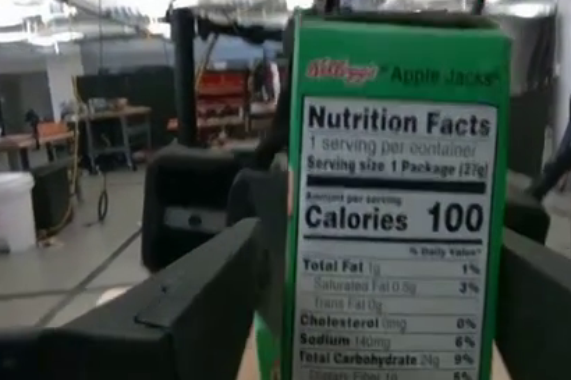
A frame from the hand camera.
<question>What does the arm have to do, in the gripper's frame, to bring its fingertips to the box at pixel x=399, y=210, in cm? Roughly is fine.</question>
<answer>0 cm to the right, then 2 cm up, then 2 cm back</answer>
